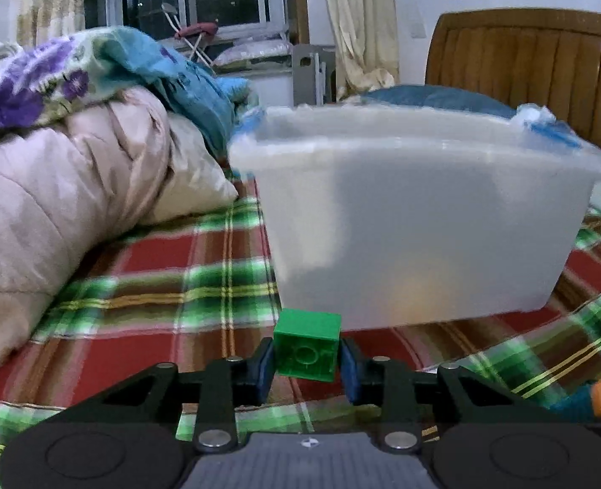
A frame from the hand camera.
Query: what is distance of pixel <109, 39> to the camera
Result: 292 mm
Query: In three-dimensional space, how far apart are pixel <565, 375> and pixel <408, 46>?
Result: 2087 mm
Query: Tell me the distance between pixel <293, 8> and pixel <109, 39>.
Result: 2049 mm
Query: From this vantage point, how far off is pixel <285, 113>?
Result: 290 mm
Query: Give me the range from the camera to pixel <293, 8>.
Result: 1771 mm
